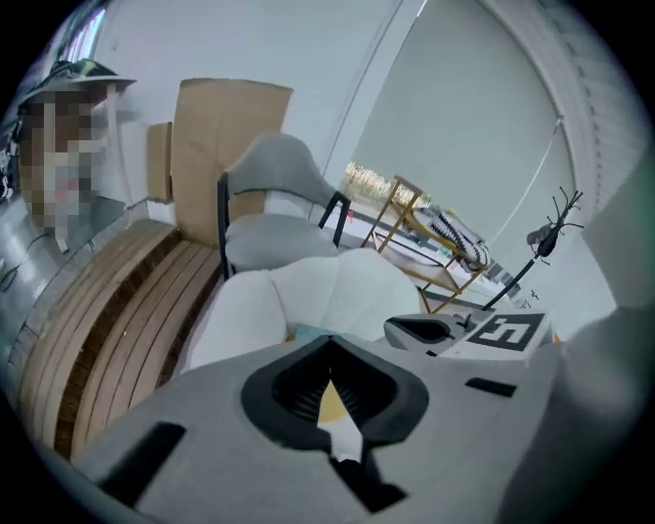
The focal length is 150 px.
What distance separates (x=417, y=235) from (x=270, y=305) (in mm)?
1262

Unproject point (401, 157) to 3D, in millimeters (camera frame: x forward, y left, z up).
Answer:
(788, -464, 643)

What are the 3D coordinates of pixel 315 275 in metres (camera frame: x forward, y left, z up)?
(0.520, 0.036, -0.050)

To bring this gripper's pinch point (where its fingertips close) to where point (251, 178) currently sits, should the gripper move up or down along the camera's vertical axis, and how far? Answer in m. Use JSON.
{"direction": "up", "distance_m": 0.415}

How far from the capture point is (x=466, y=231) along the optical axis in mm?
578

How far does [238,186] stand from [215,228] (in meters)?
0.47

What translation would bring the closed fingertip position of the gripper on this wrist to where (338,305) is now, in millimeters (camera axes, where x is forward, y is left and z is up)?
(488, -39, -124)

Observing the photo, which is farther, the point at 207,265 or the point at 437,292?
the point at 437,292

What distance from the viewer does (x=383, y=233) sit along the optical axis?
1.05m

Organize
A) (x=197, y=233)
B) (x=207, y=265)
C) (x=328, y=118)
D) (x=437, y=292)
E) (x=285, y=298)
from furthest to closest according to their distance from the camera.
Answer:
(x=437, y=292) > (x=197, y=233) > (x=207, y=265) > (x=328, y=118) > (x=285, y=298)

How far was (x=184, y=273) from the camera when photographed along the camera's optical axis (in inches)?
25.47

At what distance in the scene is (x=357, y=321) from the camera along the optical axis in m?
0.64

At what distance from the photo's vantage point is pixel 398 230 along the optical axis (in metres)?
1.17

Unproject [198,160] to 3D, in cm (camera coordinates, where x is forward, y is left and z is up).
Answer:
(58.5, 67.8, 53.5)

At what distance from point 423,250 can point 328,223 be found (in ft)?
2.86

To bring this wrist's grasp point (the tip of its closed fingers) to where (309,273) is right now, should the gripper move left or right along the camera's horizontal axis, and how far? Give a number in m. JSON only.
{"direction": "left", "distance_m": 0.064}

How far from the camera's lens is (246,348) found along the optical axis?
378mm

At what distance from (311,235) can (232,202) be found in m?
0.52

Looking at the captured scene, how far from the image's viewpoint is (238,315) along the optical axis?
385 mm

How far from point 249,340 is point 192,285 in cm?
51.7

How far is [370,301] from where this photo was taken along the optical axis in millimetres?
612

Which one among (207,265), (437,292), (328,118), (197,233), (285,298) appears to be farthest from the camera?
(437,292)

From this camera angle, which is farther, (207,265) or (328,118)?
(207,265)

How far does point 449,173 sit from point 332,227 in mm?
930

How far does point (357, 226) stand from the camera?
104.5 cm

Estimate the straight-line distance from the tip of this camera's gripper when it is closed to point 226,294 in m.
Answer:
0.40

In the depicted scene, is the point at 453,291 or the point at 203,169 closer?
the point at 203,169
